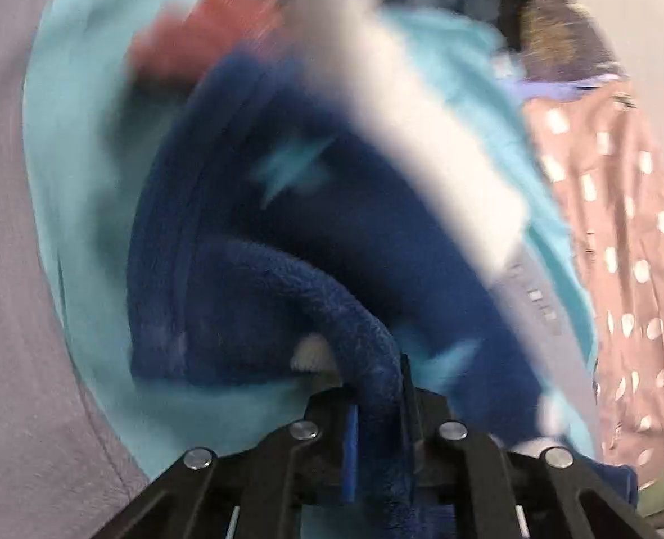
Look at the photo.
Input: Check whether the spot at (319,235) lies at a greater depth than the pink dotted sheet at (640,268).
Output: No
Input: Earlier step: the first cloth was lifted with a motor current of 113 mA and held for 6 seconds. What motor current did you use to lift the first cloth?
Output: I used a motor current of 113 mA.
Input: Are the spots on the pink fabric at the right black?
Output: No, they're white.
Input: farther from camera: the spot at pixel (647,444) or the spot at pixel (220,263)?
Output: The spot at pixel (647,444)
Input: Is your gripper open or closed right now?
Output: My gripper is closed on a fold of navy blue fabric.
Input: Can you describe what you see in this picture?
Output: A black two-jaw gripper is in front of a pile of fabrics, including navy with light blue star shapes, teal, grey, white and dotted pink.
